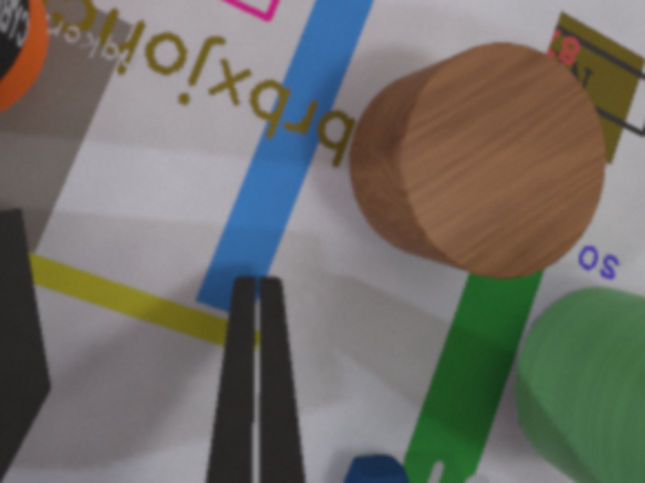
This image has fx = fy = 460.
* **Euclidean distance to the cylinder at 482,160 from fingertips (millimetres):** 56
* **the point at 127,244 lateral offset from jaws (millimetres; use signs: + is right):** -31
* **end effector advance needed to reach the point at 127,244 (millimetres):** 6
